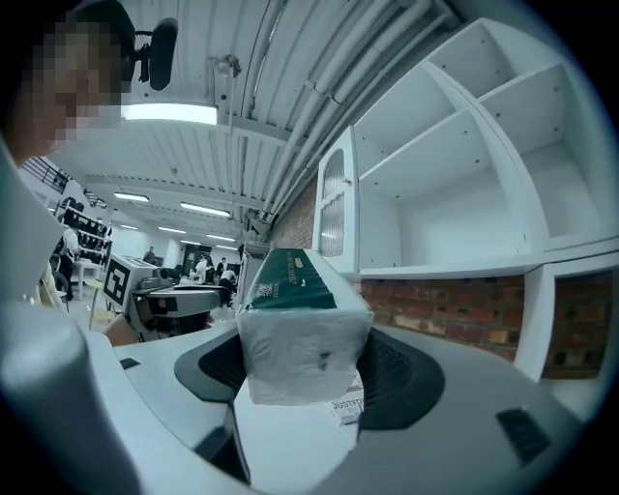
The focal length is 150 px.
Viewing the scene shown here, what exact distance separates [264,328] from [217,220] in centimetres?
451.3

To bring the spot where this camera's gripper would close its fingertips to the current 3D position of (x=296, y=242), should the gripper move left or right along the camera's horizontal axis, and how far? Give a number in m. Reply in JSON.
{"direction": "left", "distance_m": 0.148}

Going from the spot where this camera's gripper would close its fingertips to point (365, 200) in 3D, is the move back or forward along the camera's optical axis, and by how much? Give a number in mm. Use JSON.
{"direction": "forward", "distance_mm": 359}

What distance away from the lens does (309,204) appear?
1.806 metres

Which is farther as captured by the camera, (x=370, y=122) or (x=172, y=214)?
(x=172, y=214)

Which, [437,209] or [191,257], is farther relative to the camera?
[191,257]

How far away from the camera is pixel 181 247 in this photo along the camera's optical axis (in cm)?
371.5

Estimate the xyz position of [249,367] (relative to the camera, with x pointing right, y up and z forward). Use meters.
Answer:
(-0.041, -0.083, 0.081)

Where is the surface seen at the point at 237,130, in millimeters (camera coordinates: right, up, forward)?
(-812, 1369, 1319)

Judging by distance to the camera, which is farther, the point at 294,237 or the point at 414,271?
the point at 294,237

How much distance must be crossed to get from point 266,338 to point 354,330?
0.051 meters

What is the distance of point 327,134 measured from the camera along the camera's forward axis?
1.240m

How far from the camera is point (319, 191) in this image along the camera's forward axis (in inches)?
28.56

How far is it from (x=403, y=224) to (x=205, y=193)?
12.364ft

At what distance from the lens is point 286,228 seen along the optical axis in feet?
8.639

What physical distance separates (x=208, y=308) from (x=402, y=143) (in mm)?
902

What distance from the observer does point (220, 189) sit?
9.643 feet

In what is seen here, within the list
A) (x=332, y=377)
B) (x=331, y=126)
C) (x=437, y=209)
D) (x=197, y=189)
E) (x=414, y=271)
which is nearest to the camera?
(x=332, y=377)

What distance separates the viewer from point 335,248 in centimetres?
52.1

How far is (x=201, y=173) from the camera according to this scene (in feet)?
7.616

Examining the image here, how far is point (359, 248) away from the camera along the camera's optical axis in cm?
41.8

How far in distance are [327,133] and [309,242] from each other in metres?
1.139

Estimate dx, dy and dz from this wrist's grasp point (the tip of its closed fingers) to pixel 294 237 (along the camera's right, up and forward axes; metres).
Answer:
(-0.185, 0.213, 1.975)

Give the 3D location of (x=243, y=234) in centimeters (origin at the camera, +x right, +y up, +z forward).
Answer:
(-190.6, 41.4, 410.0)

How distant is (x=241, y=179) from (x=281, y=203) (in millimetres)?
983

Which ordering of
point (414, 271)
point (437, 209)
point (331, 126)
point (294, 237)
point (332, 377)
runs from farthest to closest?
1. point (294, 237)
2. point (331, 126)
3. point (437, 209)
4. point (414, 271)
5. point (332, 377)

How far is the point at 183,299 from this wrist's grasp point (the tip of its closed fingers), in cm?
14.6
